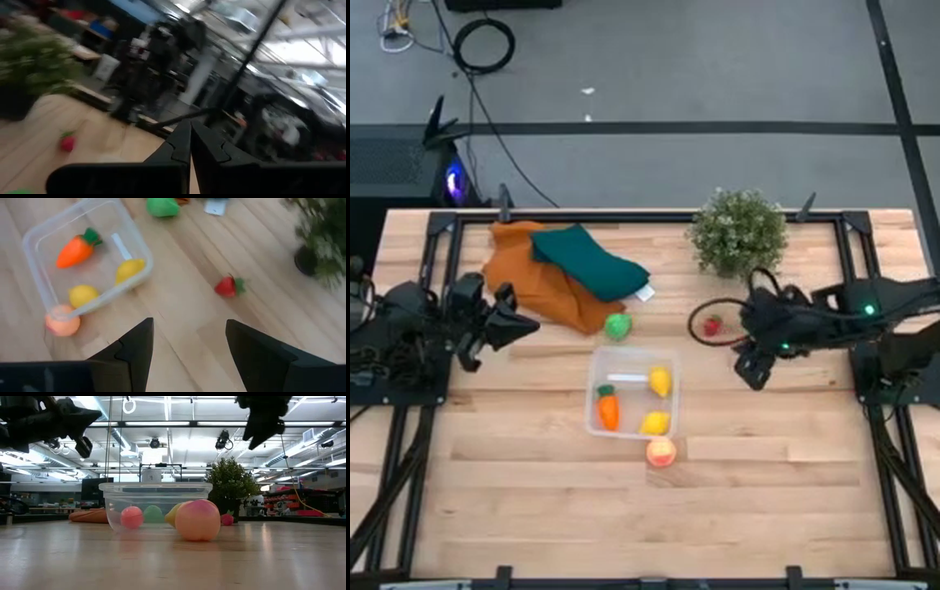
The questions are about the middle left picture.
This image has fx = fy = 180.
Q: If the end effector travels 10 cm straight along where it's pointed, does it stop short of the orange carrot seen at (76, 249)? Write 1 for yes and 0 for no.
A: 1
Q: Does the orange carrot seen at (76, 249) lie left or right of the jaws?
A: Should be left.
